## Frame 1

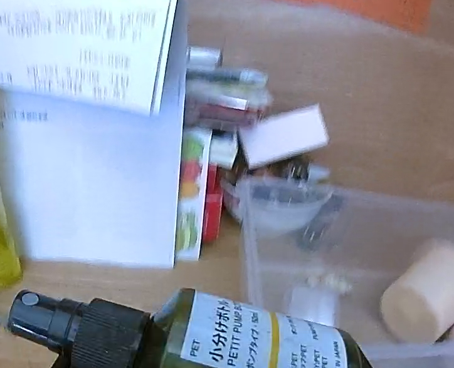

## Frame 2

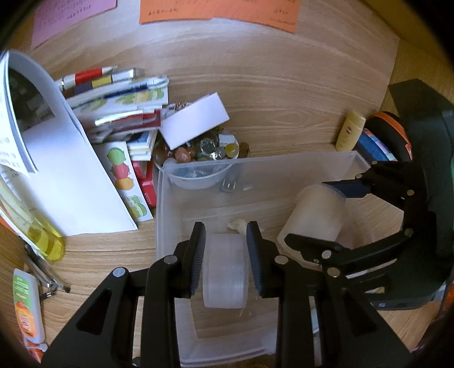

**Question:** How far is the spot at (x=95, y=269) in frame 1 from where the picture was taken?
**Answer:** 0.289 metres.

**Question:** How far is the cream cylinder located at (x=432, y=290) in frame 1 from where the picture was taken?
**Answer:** 0.228 metres.

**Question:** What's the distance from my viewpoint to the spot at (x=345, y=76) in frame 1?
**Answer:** 0.369 metres.

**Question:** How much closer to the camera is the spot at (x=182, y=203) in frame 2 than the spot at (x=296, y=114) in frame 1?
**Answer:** 0.105 metres.

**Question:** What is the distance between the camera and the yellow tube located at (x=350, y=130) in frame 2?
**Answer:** 0.282 metres.

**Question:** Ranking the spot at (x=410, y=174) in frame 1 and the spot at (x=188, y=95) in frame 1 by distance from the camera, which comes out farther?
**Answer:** The spot at (x=410, y=174) in frame 1.

